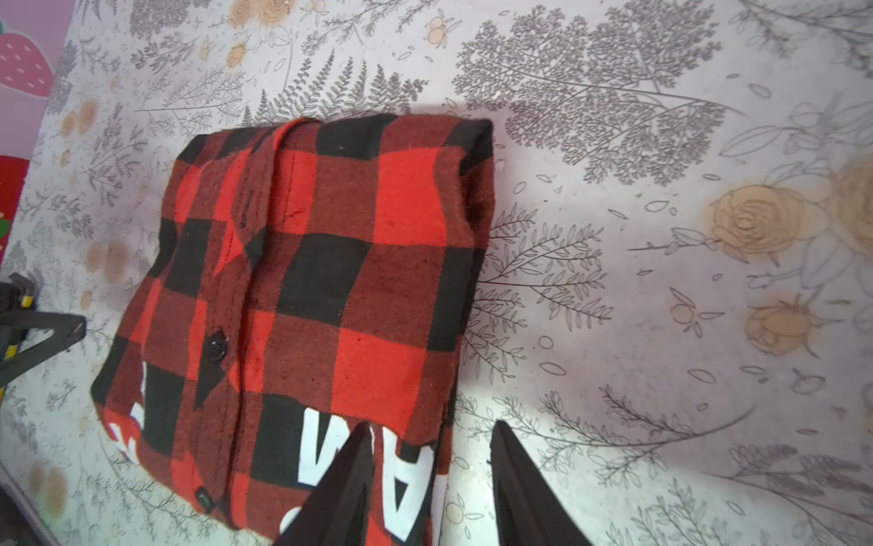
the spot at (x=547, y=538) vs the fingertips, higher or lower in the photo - Lower.
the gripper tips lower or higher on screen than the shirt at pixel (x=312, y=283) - Lower.
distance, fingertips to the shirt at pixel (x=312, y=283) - 8.9 cm.
